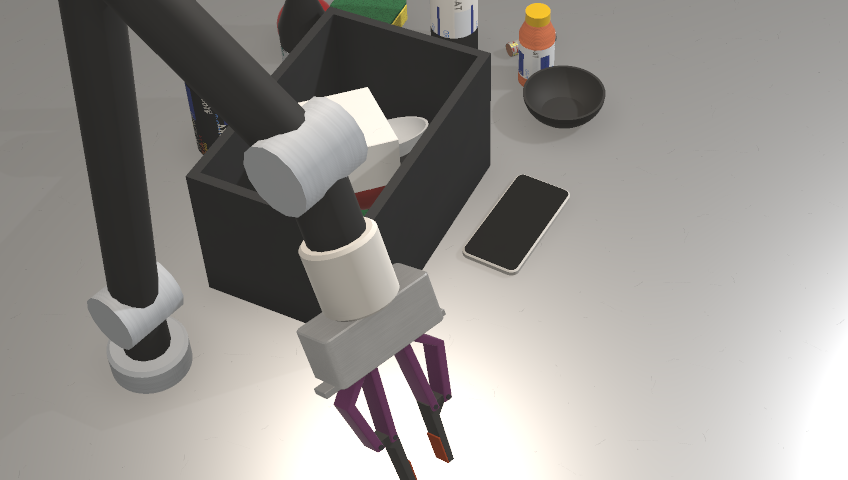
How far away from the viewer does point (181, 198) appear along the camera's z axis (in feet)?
5.377

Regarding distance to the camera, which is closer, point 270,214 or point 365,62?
point 270,214

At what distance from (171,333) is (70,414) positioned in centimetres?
12.9

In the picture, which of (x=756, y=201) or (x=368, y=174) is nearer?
(x=368, y=174)

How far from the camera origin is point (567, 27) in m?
1.830

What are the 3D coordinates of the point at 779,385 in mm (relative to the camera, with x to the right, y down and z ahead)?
(360, 147, 1432)

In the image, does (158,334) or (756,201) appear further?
(756,201)

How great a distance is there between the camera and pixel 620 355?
4.804 ft

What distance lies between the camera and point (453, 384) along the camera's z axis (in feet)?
4.741

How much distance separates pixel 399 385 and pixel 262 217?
22.2 centimetres

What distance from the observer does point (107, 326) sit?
1394mm

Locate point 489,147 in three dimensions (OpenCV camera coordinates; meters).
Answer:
(0.076, -0.107, 1.636)

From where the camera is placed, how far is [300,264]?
143.5 cm

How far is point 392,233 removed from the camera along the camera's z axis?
1431 millimetres

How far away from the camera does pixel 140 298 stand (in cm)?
136.0

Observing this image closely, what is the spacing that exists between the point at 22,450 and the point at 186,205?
14.10 inches

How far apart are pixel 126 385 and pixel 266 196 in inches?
17.61
